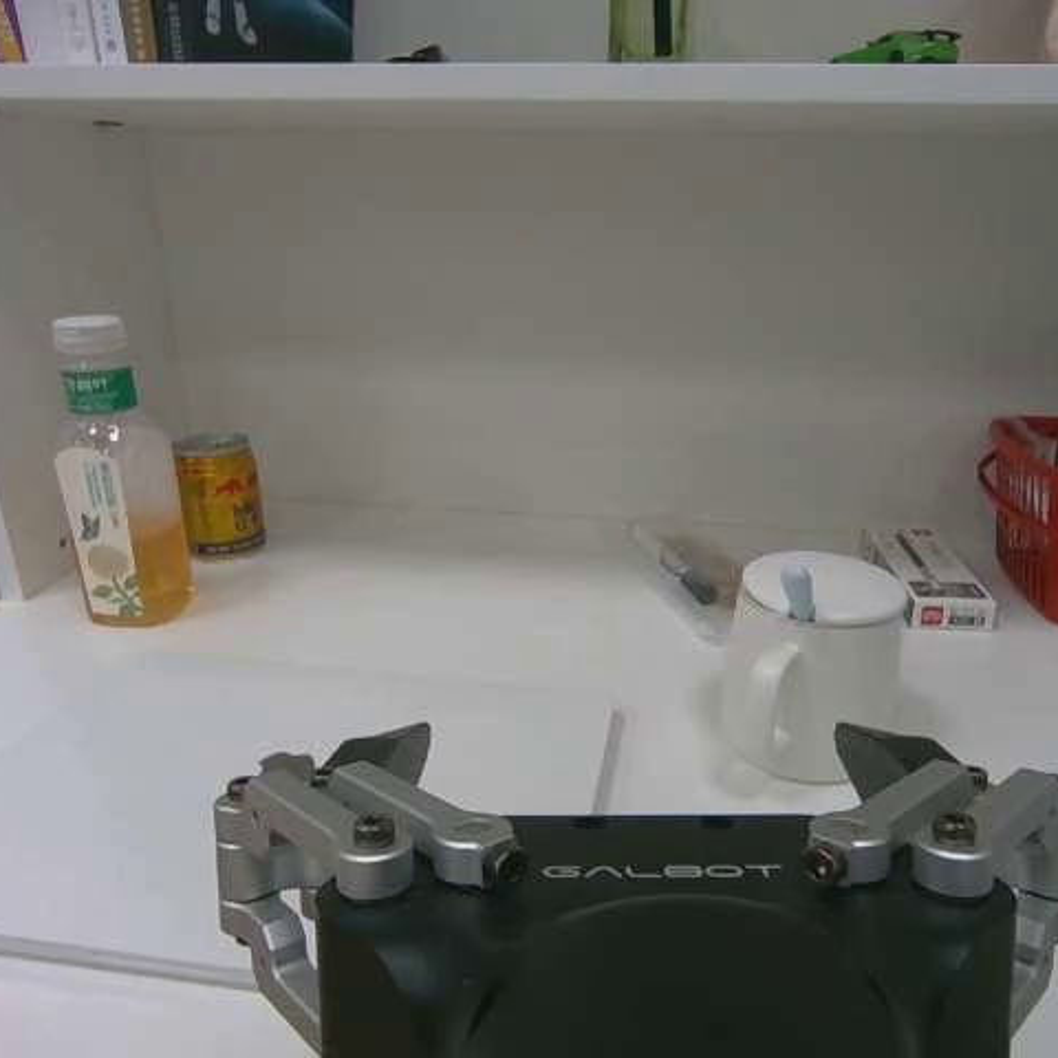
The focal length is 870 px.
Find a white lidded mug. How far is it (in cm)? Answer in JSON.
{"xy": [812, 662], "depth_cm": 42.4}
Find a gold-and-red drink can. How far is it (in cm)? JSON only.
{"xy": [217, 494], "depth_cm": 67.6}
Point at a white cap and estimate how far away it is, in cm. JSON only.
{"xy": [91, 336], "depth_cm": 53.4}
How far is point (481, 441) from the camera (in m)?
0.789
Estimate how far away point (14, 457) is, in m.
0.608
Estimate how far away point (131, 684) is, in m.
0.503
